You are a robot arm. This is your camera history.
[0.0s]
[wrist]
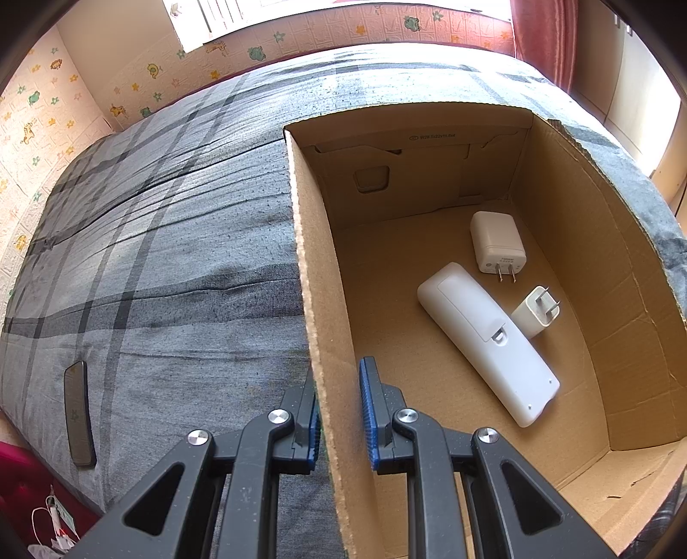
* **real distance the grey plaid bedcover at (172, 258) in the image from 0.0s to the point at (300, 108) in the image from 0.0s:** 13.5 in.
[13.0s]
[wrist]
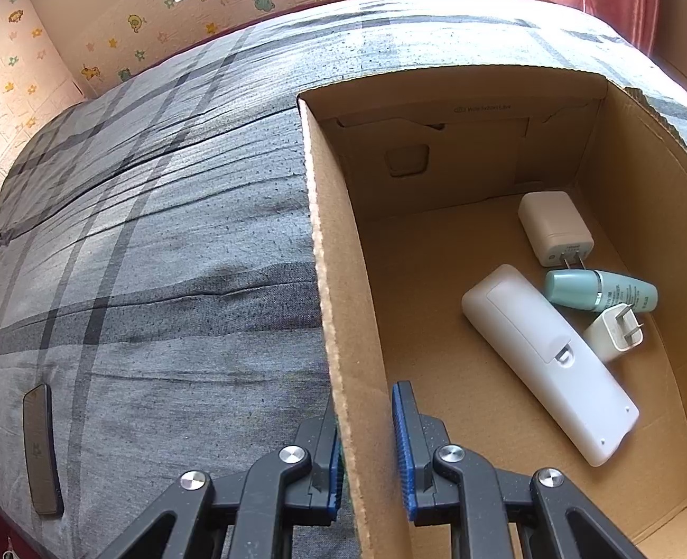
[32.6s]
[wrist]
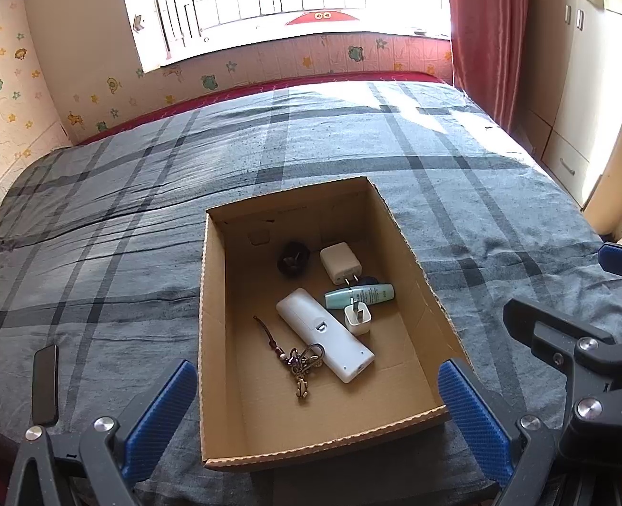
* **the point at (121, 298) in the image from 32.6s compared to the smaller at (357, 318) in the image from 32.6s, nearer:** The smaller at (357, 318) in the image from 32.6s.
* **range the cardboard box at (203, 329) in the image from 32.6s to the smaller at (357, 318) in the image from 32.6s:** 6.7 in.
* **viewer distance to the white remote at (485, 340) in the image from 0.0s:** 6.2 in.
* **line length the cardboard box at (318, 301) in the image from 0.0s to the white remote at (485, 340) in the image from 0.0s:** 5.0 in.
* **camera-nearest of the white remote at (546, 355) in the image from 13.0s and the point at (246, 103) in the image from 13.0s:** The white remote at (546, 355) in the image from 13.0s.
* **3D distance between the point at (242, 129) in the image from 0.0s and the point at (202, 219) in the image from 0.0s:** 9.4 in.
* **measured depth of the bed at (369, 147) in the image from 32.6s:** 24.9 in.
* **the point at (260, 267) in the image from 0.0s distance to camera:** 9.5 in.
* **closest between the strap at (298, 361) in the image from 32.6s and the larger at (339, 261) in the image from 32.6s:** The strap.
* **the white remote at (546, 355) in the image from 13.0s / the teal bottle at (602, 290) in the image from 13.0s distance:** 2.4 in.
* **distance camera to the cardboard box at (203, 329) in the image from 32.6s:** 9.6 in.
